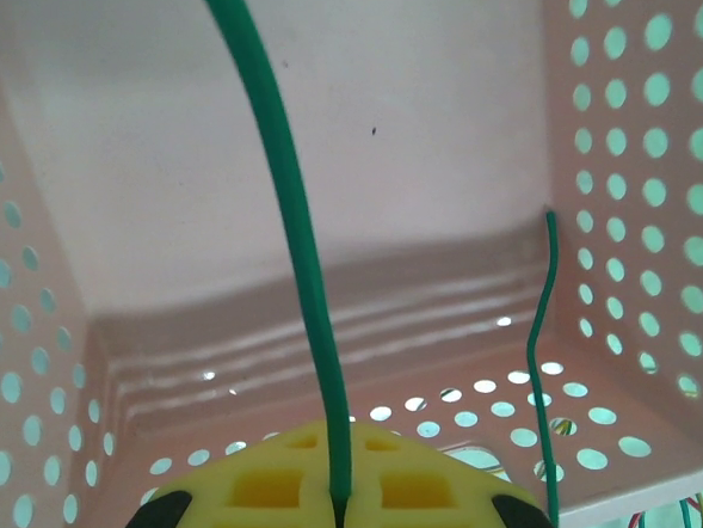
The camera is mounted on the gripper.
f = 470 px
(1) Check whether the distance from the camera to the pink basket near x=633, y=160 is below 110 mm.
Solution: no
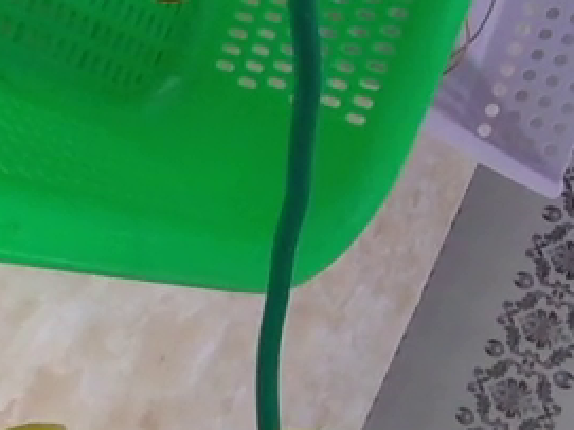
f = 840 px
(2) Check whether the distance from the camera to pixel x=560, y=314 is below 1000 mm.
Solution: yes
